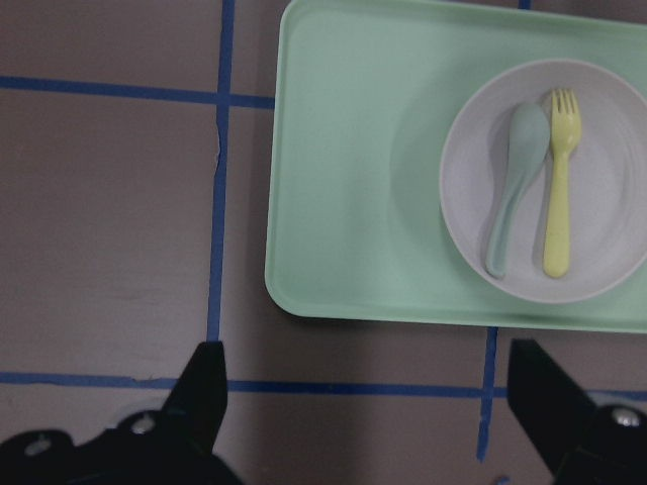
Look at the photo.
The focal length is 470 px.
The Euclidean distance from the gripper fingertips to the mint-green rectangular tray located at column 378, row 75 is 29 cm.
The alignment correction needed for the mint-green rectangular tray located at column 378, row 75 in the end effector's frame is 2 cm right and 12 cm up.
